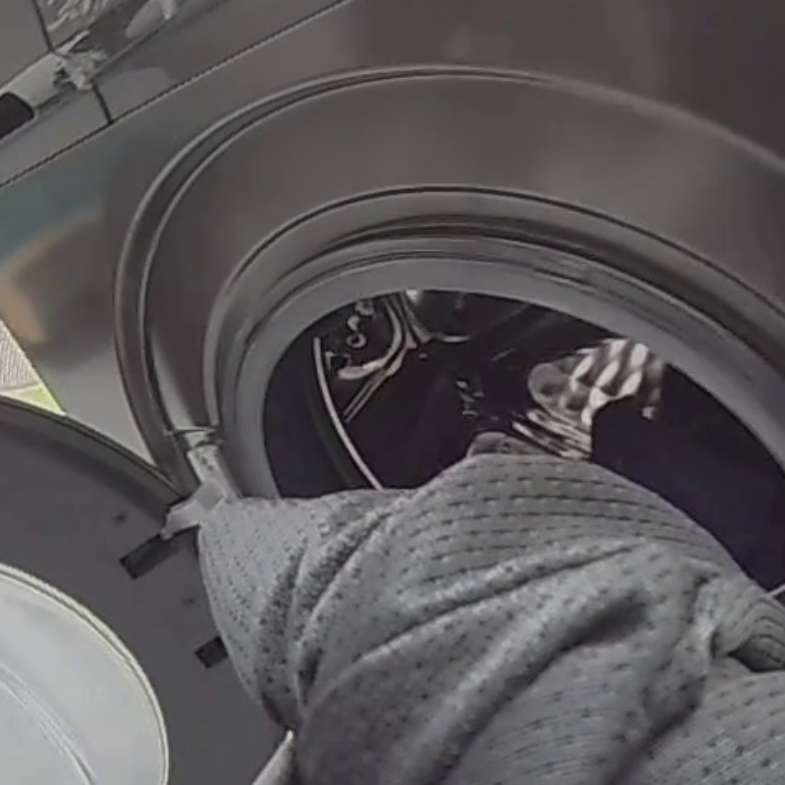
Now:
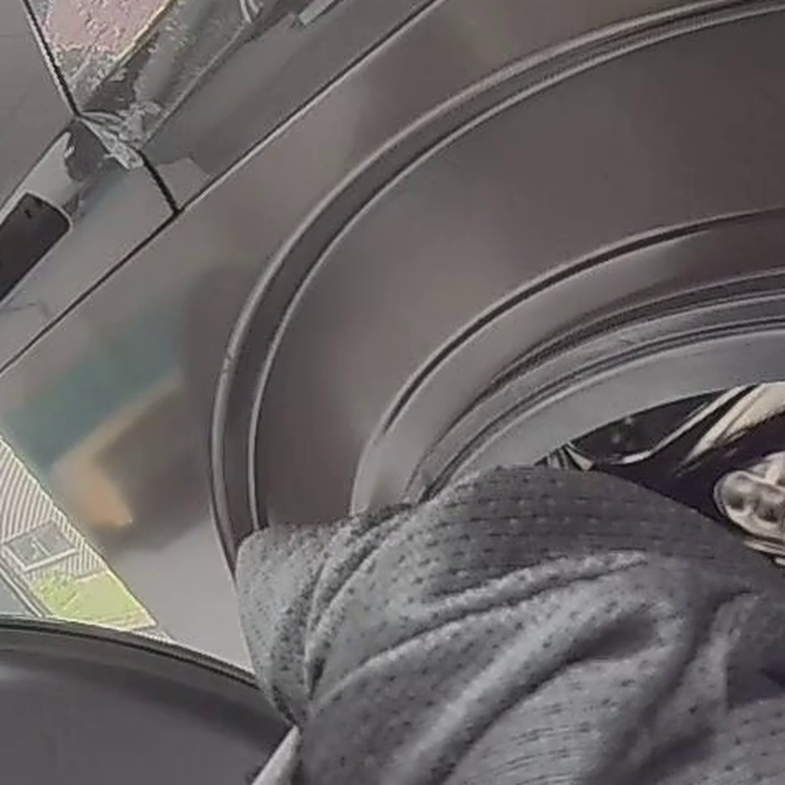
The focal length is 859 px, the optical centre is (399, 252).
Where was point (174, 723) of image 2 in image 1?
[71, 475]
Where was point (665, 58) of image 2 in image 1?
[402, 93]
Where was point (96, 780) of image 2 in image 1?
[6, 509]
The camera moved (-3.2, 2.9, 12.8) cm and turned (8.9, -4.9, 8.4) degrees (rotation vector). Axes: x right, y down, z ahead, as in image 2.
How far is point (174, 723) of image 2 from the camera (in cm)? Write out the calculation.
Same point in image 1: (71, 475)
Lens distortion: too large to triangulate
Depth by eye ≈ 29.7 cm
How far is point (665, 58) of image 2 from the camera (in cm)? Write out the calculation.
Same point in image 1: (402, 93)
Lens distortion: too large to triangulate
Depth by eye ≈ 16.7 cm
